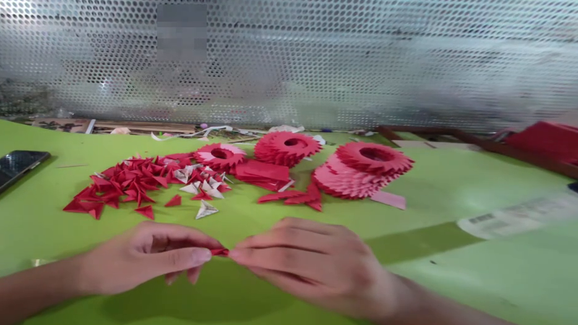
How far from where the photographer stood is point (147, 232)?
5.45 inches

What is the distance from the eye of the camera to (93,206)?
0.187 meters

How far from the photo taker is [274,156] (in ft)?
1.309

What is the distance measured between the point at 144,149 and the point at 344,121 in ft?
2.197

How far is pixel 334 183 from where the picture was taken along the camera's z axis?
0.385 m

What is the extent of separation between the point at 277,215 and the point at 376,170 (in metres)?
0.157

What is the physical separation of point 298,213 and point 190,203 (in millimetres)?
166

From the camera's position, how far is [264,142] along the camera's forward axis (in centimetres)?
41.0

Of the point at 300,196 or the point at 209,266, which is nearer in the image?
the point at 209,266

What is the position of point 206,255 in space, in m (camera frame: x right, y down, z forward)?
(-0.062, 0.104, 0.147)

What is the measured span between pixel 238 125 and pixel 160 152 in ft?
0.897

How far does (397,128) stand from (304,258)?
2.293ft

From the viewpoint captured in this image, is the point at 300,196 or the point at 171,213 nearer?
the point at 171,213

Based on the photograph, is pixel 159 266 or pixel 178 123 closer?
pixel 159 266

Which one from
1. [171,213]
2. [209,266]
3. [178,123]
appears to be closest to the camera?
[209,266]

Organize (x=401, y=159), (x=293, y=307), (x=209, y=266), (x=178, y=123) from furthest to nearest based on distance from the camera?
1. (x=178, y=123)
2. (x=401, y=159)
3. (x=293, y=307)
4. (x=209, y=266)

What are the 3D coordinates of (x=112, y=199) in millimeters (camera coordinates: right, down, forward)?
(-245, 70, 213)

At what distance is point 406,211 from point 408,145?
0.282 m

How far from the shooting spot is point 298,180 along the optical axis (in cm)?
41.7

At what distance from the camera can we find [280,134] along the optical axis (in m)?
0.429

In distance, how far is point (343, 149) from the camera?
382mm

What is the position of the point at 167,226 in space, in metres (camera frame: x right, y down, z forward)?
(-0.105, 0.079, 0.154)

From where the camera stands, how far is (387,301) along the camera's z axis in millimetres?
171
